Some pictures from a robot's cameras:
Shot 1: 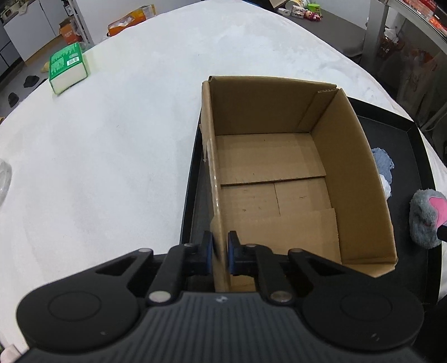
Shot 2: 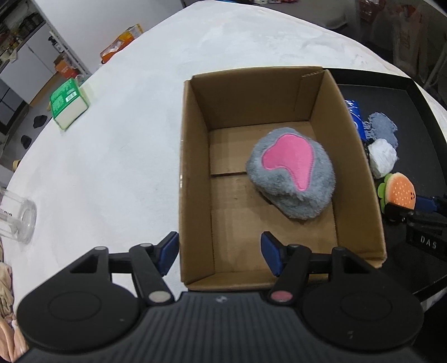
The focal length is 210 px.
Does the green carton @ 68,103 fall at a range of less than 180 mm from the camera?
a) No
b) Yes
a)
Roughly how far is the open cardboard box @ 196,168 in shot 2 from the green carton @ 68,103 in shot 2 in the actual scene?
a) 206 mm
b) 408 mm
b)
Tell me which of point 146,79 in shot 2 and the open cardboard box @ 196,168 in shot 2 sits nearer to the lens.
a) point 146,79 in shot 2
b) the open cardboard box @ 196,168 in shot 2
b)
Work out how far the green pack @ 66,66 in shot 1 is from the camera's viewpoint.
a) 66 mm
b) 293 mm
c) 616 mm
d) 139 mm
b)
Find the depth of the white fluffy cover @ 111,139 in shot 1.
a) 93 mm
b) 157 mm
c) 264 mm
c)
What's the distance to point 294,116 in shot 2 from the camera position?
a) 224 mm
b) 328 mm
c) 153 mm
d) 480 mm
a)
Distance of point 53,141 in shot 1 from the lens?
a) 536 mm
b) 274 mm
b)
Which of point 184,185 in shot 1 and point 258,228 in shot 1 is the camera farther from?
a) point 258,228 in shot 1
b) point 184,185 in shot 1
b)
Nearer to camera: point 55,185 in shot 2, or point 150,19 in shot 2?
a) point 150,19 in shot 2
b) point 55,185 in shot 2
b)
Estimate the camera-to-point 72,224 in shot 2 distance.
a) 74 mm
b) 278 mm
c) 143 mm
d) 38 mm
b)
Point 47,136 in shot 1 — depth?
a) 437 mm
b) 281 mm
b)
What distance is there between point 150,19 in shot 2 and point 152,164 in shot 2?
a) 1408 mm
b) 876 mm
a)
